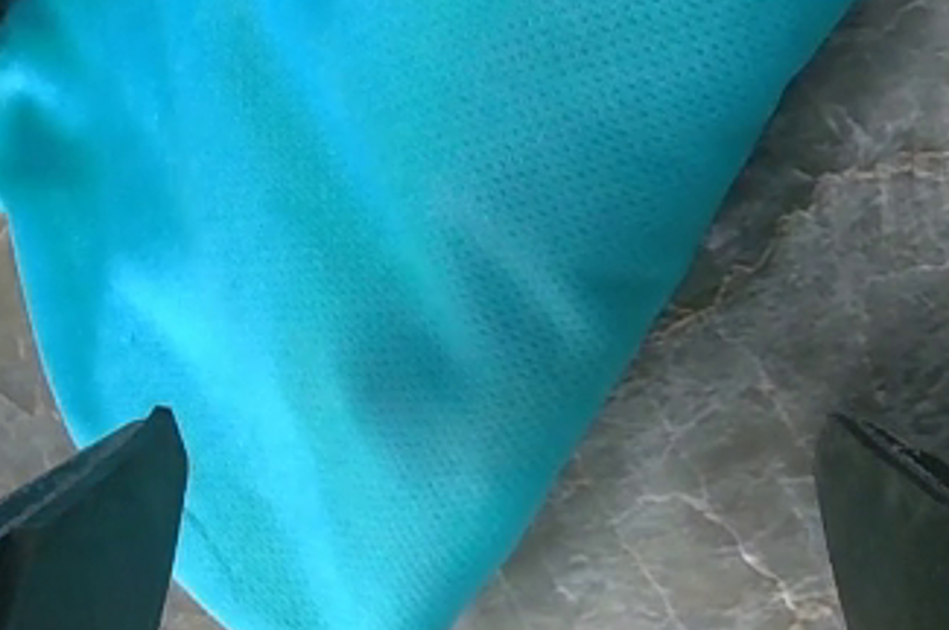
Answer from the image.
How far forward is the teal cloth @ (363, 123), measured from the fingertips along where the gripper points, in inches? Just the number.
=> 1.8
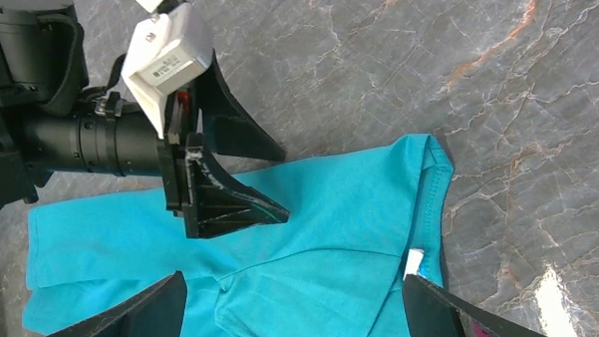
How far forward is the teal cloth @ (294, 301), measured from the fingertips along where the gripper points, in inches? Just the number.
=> 3.8
